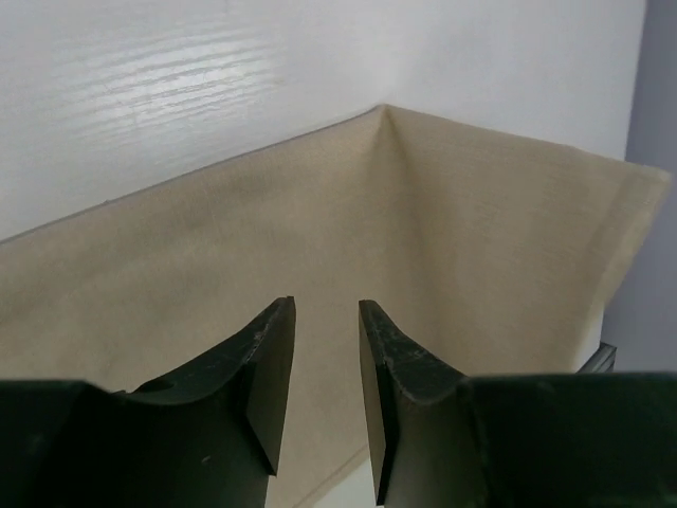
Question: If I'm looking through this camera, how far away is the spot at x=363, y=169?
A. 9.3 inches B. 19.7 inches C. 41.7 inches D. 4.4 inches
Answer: A.

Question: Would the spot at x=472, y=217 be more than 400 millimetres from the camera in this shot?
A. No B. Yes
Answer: A.

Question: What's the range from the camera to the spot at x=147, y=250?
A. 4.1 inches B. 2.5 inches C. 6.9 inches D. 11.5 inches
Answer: C.

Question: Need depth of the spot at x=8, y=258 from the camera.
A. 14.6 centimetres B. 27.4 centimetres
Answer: A.

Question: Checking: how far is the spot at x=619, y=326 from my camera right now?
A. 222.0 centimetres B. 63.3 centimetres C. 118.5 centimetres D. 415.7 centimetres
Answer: B.

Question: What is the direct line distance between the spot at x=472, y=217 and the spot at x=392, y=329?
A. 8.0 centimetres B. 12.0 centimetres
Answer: B.

